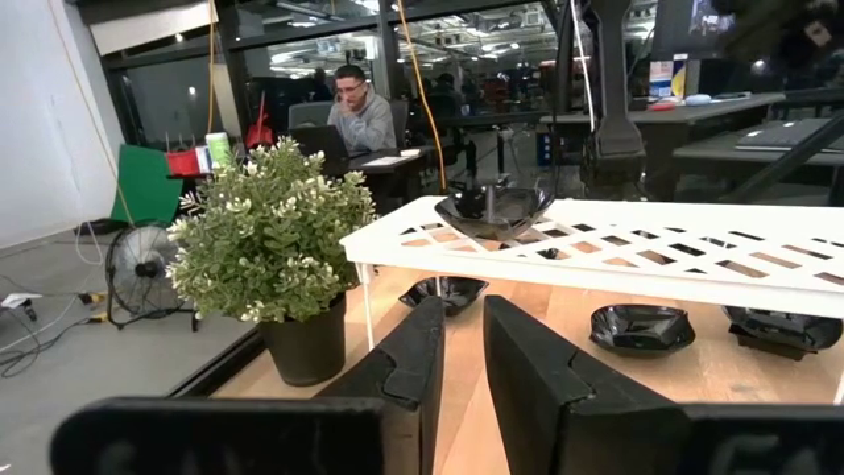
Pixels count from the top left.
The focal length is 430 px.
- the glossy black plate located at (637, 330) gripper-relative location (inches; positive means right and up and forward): (7.2, -6.1, 9.6)
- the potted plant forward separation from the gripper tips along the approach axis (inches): 7.4
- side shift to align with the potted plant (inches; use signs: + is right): -5.2
